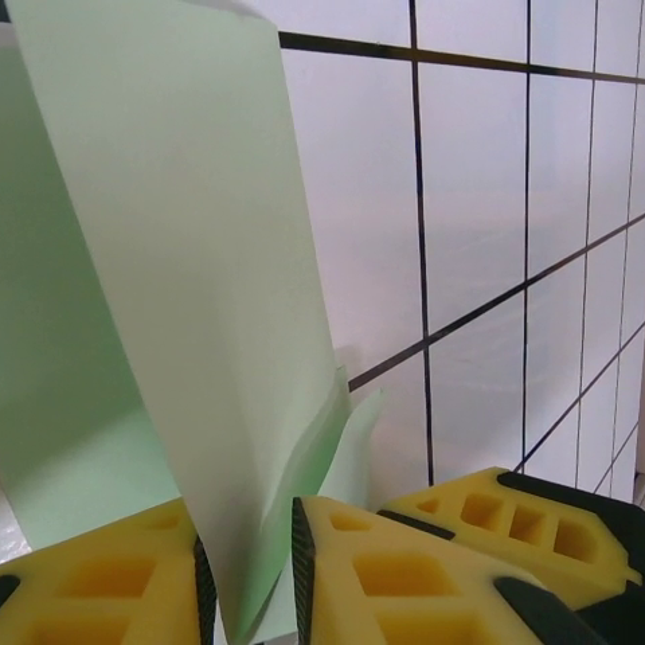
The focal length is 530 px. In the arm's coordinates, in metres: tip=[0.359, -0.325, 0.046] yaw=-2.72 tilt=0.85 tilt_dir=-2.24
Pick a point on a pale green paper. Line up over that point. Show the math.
Pale green paper: pixel (163, 100)
Going straight down, the gripper lands at: (232, 507)
Offset right in the picture ~ -0.002 m
Offset up in the picture ~ 0.076 m
Picture right, in the arm's axes = (cos(yaw), sin(yaw)) = (cos(-2.72), sin(-2.72)) = (-0.912, -0.409)
Picture up, in the arm's axes = (-sin(yaw), cos(yaw)) = (0.409, -0.912)
Move = offset right * picture right + offset up * picture up = -0.002 * (-0.912, -0.409) + 0.076 * (0.409, -0.912) = (0.033, -0.068) m
Goal = tip + move = (0.359, -0.325) + (0.033, -0.068) = (0.392, -0.393) m
Distance to move = sqrt(0.033**2 + (-0.068)**2) = 0.076 m
Lined up before the move (within 0.02 m)? 0.076 >= 0.02, so no
